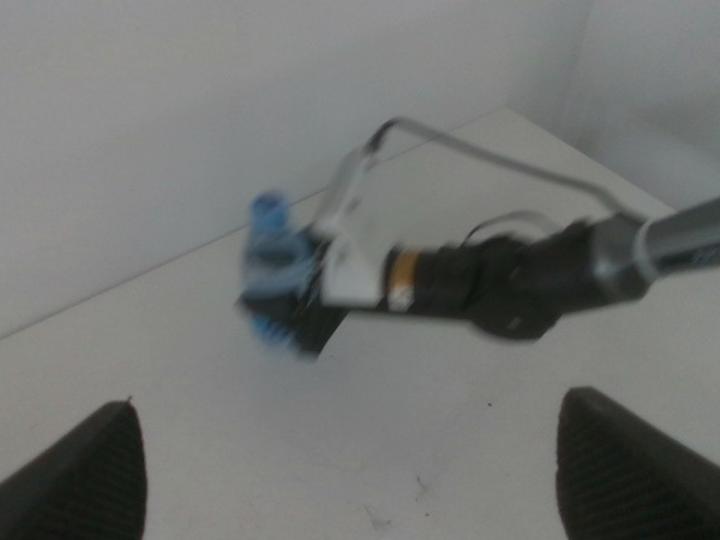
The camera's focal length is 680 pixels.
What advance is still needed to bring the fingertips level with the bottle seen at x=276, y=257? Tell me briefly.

It's 41.1cm.

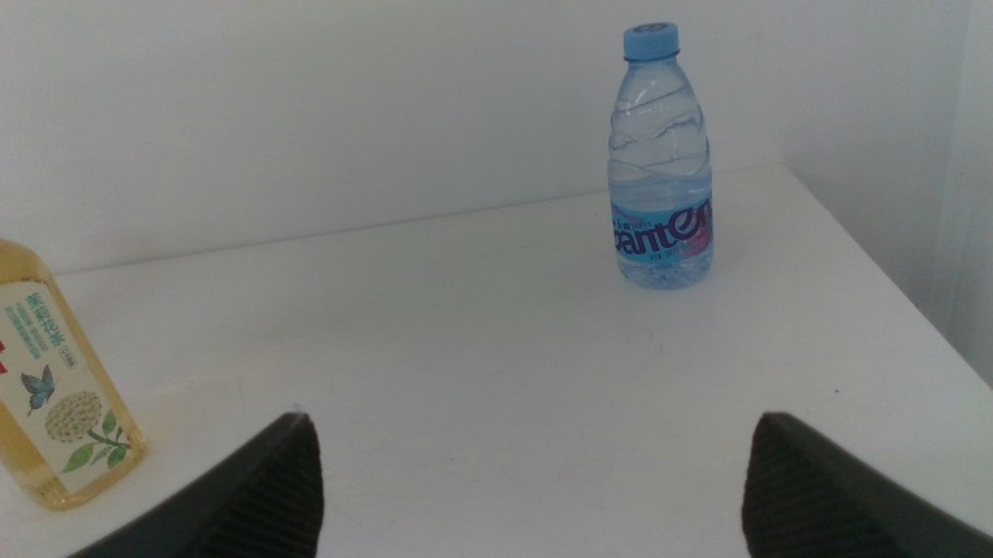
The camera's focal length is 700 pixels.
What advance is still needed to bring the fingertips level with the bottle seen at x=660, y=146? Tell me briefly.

It's 33.0cm.

